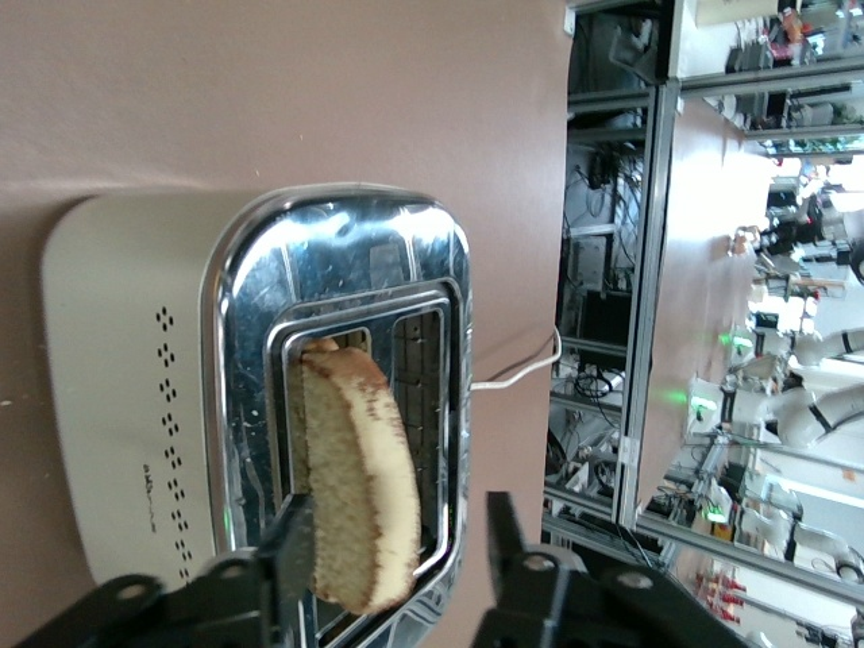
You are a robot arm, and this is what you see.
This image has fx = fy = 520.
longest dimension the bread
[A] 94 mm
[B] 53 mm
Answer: A
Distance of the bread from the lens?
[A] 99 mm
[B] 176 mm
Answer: B
